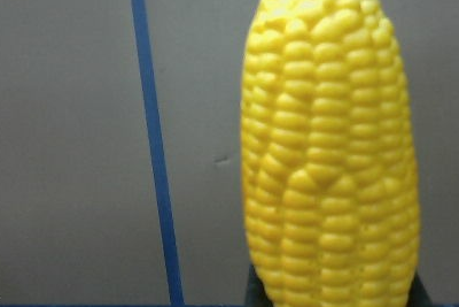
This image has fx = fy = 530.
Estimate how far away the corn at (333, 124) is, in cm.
11.7
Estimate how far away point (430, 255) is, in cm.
31.6
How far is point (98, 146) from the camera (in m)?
0.361
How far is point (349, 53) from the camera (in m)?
0.108
